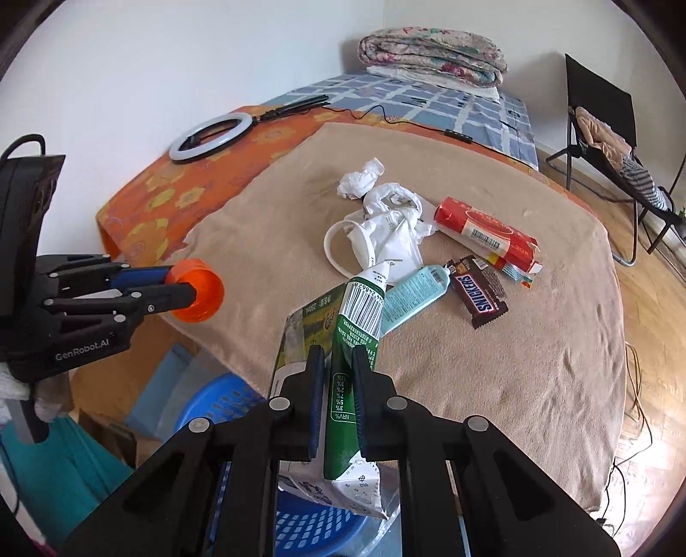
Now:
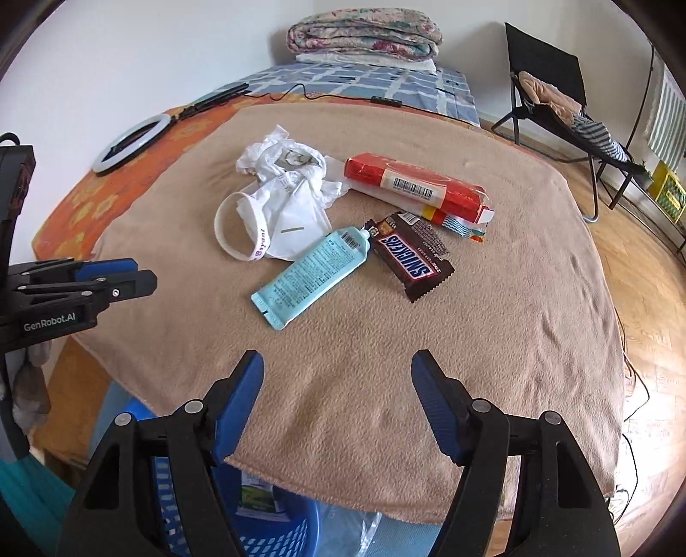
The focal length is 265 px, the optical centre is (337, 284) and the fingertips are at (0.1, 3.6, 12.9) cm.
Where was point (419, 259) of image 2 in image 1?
[485, 298]
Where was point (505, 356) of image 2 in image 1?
[533, 378]
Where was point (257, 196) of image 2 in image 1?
[365, 227]
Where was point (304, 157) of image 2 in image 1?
[405, 199]
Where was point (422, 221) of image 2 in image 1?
[489, 267]
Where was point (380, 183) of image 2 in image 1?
[461, 230]
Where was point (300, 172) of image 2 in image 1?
[402, 212]
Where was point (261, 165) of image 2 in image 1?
[371, 201]
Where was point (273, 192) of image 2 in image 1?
[379, 225]
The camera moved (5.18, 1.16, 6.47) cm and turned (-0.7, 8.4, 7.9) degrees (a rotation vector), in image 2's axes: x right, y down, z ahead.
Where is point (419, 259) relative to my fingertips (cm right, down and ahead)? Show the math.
Match in image 1: (485, 298)
Lens distortion: too large to triangulate
Estimated depth ≈ 19.0 cm
Right of the camera ≈ 6.2 cm
Down from the camera ≈ -1.9 cm
From the fingertips = (right, down, depth) − fingertips = (6.2, -1.9, 19.0) − (0.1, 3.6, 12.9) = (6.1, -5.5, 6.1) cm
If I closed now, would that point be between the fingertips? no
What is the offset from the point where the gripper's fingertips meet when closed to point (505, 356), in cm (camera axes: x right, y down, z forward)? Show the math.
Match in image 1: (533, 378)
Lens distortion: too large to triangulate
Estimated depth ≈ 16.8 cm
Right of the camera ≈ 13.0 cm
Down from the camera ≈ 5.5 cm
From the fingertips = (right, down, depth) − fingertips = (13.0, 5.5, 16.8) − (0.1, 3.6, 12.9) = (12.9, 1.9, 3.9) cm
If I closed now, would that point be between the fingertips? no
